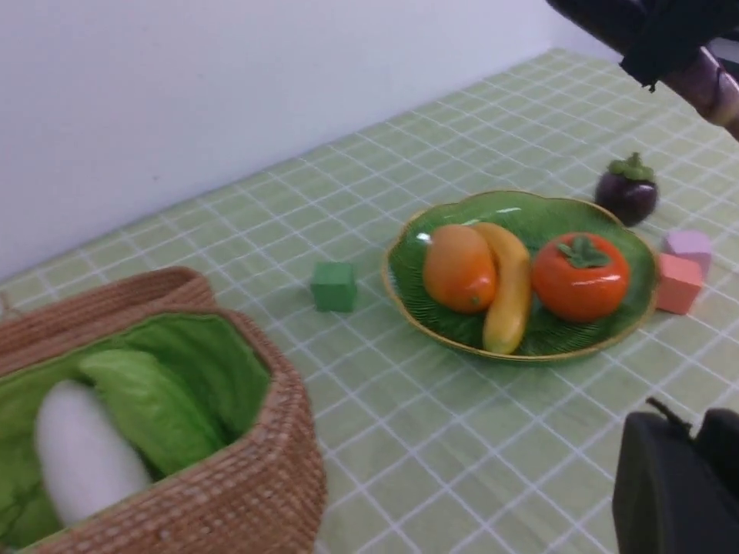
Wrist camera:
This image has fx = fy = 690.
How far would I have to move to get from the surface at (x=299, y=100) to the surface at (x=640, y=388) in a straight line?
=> 0.526m
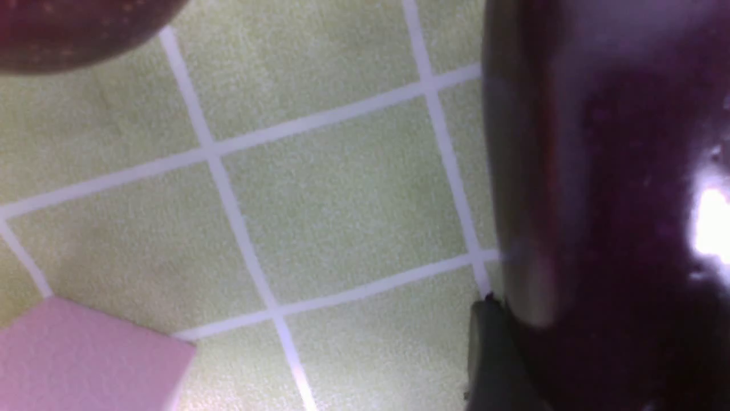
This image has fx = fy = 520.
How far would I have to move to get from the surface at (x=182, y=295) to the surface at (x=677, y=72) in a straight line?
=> 0.105m
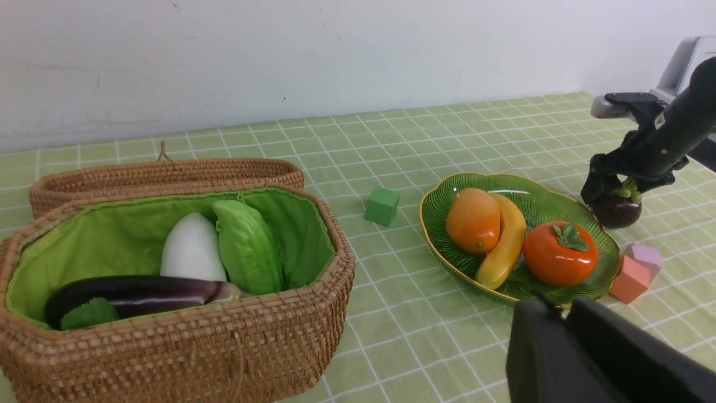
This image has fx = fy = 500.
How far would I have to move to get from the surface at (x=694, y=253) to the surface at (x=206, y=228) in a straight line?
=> 0.675m
